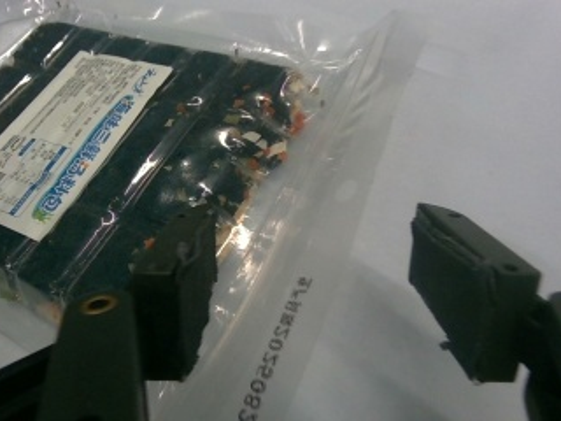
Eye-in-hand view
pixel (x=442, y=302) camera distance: 8 centimeters
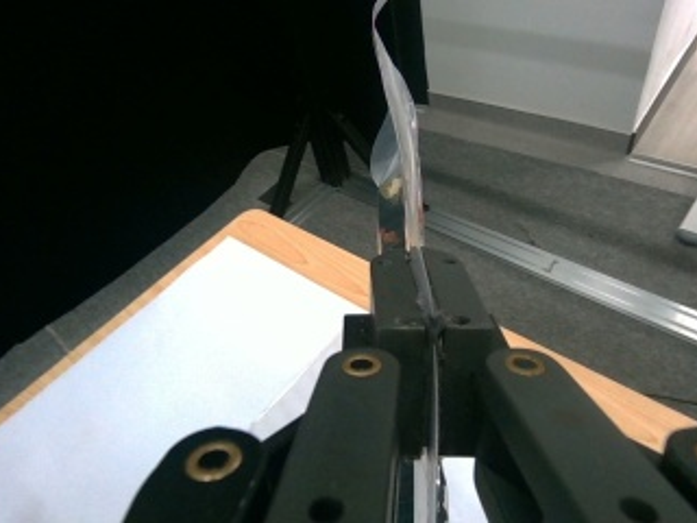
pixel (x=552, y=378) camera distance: 7 centimeters
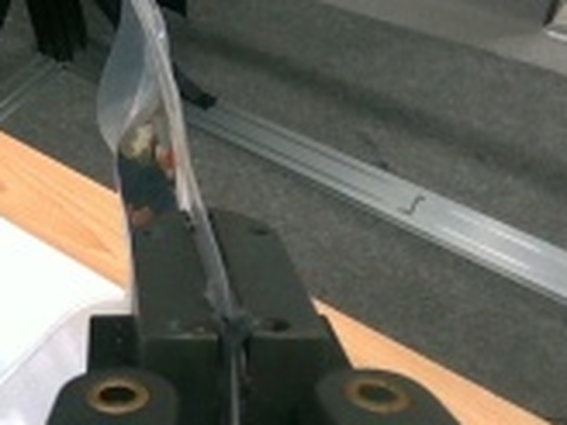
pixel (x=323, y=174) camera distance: 135 centimeters
